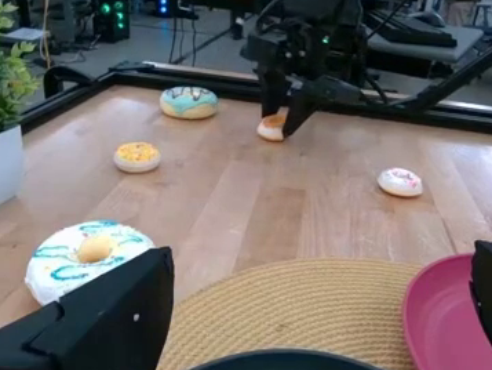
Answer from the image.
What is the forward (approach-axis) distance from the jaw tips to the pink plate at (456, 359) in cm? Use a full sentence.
Depth-wise, along the approach, the pink plate lies in front of the fingers by 13 cm.
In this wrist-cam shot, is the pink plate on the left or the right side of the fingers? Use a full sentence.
The pink plate is positioned to the gripper's right.
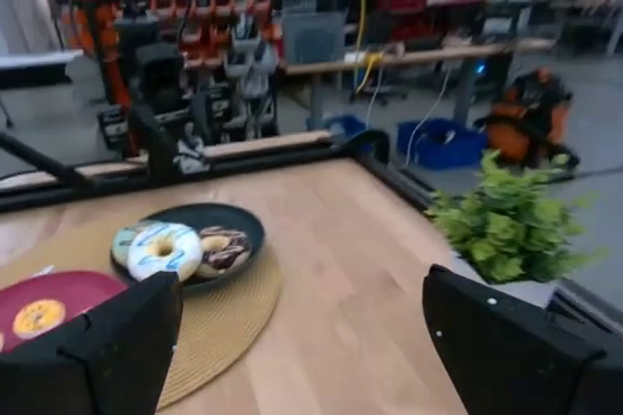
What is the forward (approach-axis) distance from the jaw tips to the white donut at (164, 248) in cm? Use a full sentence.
Depth-wise, along the approach, the white donut at (164, 248) lies in front of the fingers by 31 cm.
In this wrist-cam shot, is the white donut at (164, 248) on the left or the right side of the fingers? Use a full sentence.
The white donut at (164, 248) is positioned to the gripper's left.
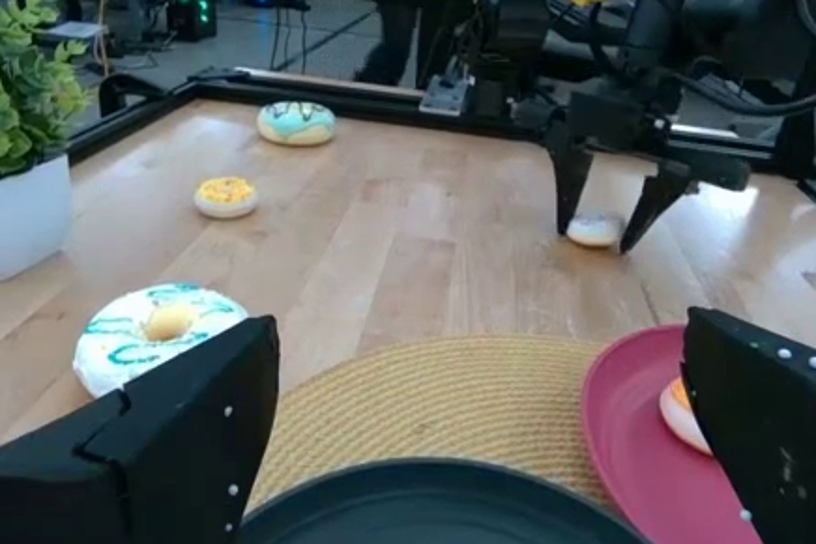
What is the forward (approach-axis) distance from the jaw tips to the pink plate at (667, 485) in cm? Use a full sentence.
Depth-wise, along the approach, the pink plate lies in front of the fingers by 12 cm.
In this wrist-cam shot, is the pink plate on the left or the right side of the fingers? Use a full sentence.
The pink plate is positioned to the gripper's right.
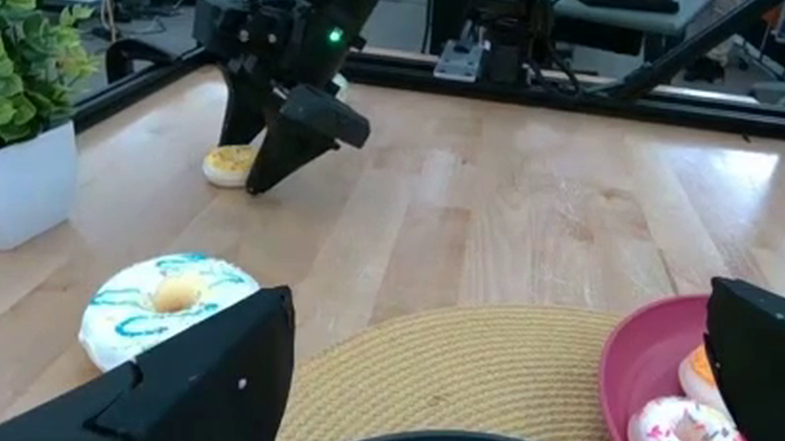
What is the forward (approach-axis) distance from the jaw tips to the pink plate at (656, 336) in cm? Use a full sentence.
Depth-wise, along the approach, the pink plate lies in front of the fingers by 20 cm.
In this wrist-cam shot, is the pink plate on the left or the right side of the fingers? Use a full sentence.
The pink plate is positioned to the gripper's right.
